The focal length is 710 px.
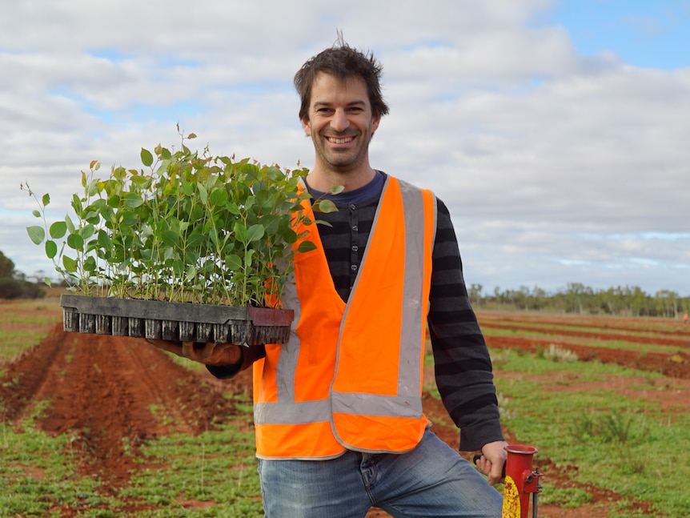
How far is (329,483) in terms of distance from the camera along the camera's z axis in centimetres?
233

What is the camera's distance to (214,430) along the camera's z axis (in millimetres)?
9234

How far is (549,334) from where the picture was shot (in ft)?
106

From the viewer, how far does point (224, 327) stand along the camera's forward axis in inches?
87.4

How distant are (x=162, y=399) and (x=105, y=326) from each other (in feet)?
31.5

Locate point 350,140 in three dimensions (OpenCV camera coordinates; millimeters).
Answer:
(19, -426, 2566)

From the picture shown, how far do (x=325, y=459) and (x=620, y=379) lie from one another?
1399 cm

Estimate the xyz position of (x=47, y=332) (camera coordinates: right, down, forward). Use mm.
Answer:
(-10889, 2697, 26141)

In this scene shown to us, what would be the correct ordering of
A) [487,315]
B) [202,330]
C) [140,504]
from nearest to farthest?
[202,330] → [140,504] → [487,315]

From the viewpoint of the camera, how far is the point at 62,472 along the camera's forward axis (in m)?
7.09

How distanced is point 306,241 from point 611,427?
781 cm

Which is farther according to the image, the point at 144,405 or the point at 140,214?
the point at 144,405

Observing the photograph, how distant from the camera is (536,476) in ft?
7.63

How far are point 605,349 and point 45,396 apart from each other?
57.8 ft

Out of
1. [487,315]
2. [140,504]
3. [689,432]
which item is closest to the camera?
[140,504]

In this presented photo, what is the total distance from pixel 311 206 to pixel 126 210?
621 millimetres

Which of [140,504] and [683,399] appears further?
[683,399]

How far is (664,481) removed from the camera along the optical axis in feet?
23.8

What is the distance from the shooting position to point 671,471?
7688 millimetres

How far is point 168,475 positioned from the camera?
7164 mm

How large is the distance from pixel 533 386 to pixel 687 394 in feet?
9.02

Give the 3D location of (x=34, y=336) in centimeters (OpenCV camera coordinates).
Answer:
(-1039, 260, 2391)
